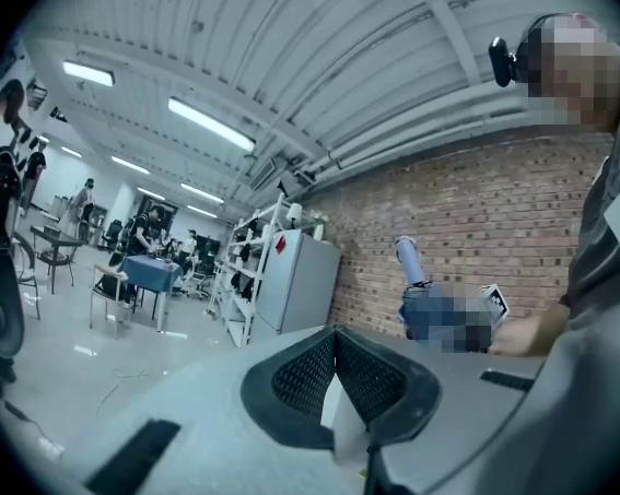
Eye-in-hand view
closest to lens, the spot at pixel (x=235, y=215) or the spot at pixel (x=348, y=216) ... The spot at pixel (x=348, y=216).
camera-to-spot at pixel (x=238, y=293) distance ... 2.51 m.
the spot at pixel (x=279, y=134) z distance from camera ... 1.77 m.
camera range to the spot at pixel (x=294, y=242) ... 1.37 m.
